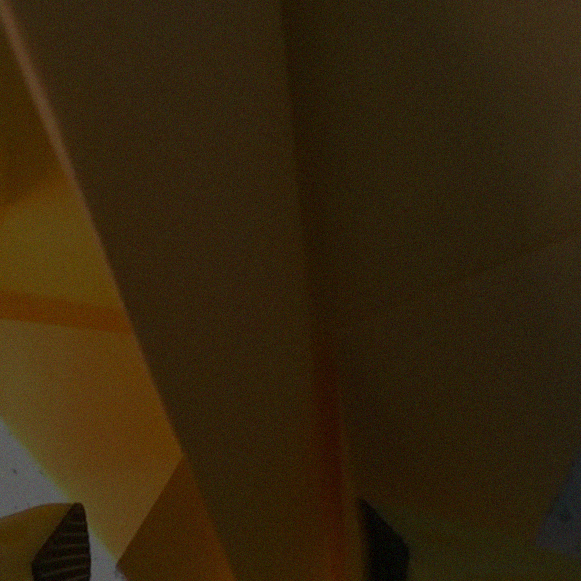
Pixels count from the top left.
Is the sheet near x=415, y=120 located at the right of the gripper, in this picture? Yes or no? Yes.
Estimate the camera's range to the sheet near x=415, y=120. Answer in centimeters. 8.8 cm.
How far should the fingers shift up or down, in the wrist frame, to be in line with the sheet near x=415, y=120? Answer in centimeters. Up: 5.6 cm.
